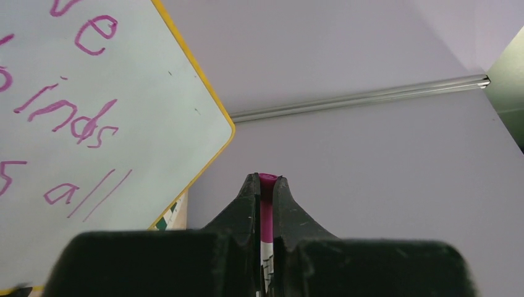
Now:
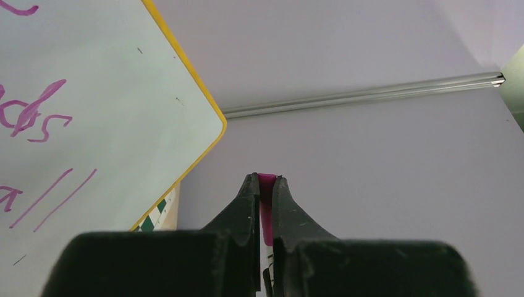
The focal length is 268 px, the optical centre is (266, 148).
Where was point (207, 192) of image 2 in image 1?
[213, 192]
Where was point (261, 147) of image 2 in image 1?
[263, 149]
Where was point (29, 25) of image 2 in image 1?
[97, 61]
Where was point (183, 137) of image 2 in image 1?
[200, 141]
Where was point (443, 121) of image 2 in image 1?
[434, 121]
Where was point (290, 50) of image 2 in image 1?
[289, 59]
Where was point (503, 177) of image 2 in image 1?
[491, 172]
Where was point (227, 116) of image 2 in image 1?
[234, 120]
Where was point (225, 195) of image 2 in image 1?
[231, 195]
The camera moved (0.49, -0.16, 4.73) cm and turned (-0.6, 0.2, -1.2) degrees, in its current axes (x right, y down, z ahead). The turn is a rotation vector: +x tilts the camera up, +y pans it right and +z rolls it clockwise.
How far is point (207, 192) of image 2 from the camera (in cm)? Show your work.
Same point in image 1: (213, 192)
Lens distortion: small
Corrected for the turn = (213, 192) rotated by (0.6, -0.2, 1.2) degrees = (211, 188)
Shift in x = 211 - 207 = 4 px, too small to triangulate
Estimated depth: about 76.3 cm
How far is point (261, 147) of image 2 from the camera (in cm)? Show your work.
Same point in image 1: (263, 149)
Lens distortion: small
Corrected for the turn = (263, 149) rotated by (0.6, -0.2, 1.2) degrees = (262, 146)
Shift in x = 262 - 261 = 1 px, too small to triangulate
Estimated depth: about 80.1 cm
